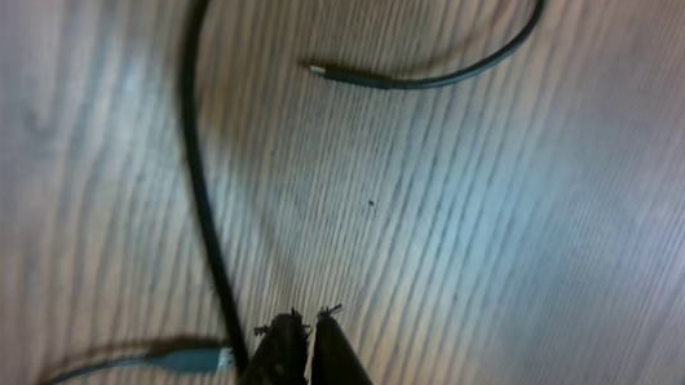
(1) For the surface at (341, 0) and the surface at (325, 218), which is farther from the camera? Return JSON.
Solution: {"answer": "surface at (325, 218)"}
(2) Check whether the distance from the camera to the surface at (191, 26) is below 0.38 metres. Return JSON.
Solution: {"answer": true}
(3) What's the camera depth reading for the surface at (278, 221), in m? Return JSON.
Solution: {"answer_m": 0.204}
(4) Tell me the distance between the camera and the surface at (12, 129). (Unit: m) Return JSON.
Solution: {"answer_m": 0.162}
(5) How far away from the viewer does the surface at (332, 370) sit, in m? Return JSON.
Solution: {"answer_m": 0.067}
(6) Give me the range from the camera to the surface at (284, 26). (Unit: m) Return JSON.
Solution: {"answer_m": 0.177}
(7) what's the real distance the surface at (325, 218) to the surface at (191, 26)
(Unit: m) Return JSON.
Solution: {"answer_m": 0.106}
(8) How far is the surface at (341, 0) to the surface at (284, 26), in m? Return JSON.
Solution: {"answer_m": 0.027}
